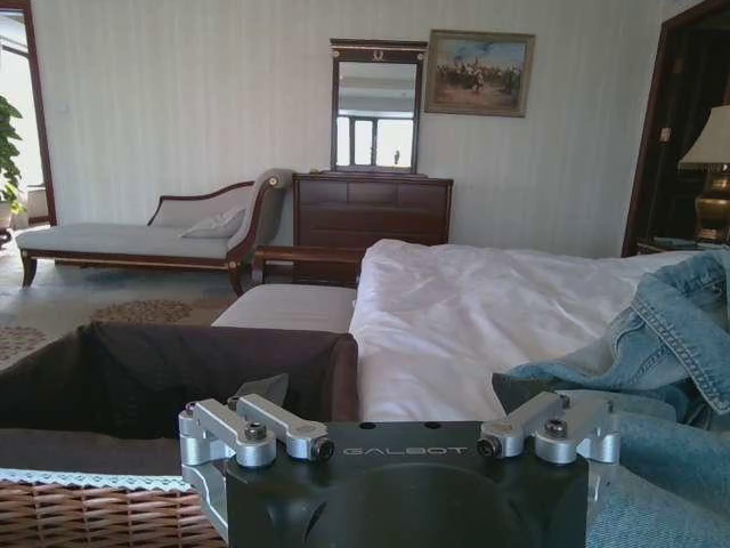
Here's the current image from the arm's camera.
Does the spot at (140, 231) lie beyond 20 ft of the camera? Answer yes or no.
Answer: no
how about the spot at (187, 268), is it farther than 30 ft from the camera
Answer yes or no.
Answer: no
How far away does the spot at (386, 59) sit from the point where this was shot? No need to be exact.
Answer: approximately 11 ft
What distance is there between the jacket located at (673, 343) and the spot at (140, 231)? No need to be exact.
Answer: approximately 12 ft
